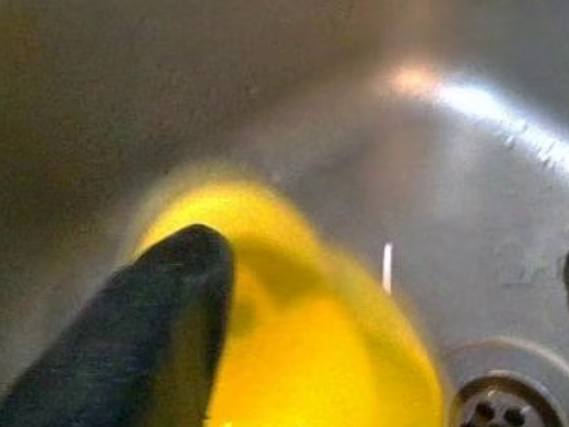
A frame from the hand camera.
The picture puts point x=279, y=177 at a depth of thirty-two centimetres.
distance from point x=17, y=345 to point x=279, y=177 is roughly fourteen centimetres
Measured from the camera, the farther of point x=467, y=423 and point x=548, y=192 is point x=548, y=192.
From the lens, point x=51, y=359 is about seven centimetres away.
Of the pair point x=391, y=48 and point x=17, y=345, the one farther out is point x=391, y=48.
